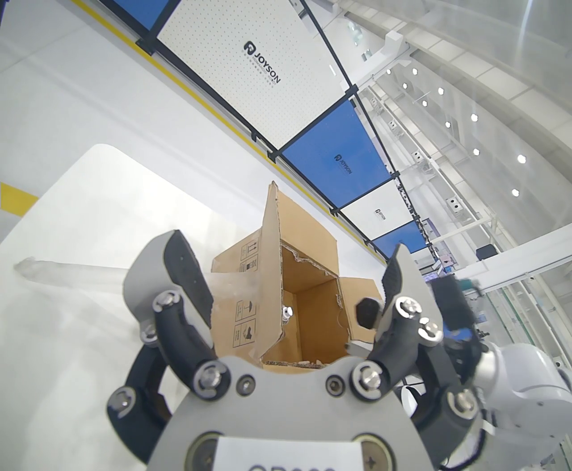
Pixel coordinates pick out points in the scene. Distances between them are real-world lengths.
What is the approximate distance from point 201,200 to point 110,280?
1.187 metres

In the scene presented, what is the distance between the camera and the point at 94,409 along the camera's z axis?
238 millimetres

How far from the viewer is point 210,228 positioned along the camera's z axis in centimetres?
52.9

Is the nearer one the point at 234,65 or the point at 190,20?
the point at 190,20

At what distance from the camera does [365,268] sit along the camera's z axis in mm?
3629

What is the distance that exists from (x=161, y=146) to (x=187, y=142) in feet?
0.834

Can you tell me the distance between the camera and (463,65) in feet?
14.305

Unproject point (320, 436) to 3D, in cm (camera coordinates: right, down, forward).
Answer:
(0.7, 4.8, 4.9)

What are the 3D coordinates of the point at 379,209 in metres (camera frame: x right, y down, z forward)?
(1.475, -0.436, 3.543)

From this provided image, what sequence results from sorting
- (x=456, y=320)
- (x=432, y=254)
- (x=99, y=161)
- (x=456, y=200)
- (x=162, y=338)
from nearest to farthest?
1. (x=162, y=338)
2. (x=456, y=320)
3. (x=99, y=161)
4. (x=432, y=254)
5. (x=456, y=200)

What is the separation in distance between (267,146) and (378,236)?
9.208 feet

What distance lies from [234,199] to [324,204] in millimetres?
1950

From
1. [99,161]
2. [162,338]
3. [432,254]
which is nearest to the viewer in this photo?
[162,338]

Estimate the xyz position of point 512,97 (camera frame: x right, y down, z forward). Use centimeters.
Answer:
(436.1, -272.7, 371.2)

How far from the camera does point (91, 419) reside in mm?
232

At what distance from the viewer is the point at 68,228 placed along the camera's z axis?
0.989ft

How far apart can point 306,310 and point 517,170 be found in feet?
21.522

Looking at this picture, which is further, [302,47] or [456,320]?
[302,47]

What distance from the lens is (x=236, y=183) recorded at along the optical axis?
1.826 m

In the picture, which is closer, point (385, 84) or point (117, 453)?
point (117, 453)

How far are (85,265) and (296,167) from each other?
270.2 cm

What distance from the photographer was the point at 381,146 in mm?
2655

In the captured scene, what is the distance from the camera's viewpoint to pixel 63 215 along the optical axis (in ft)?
0.993
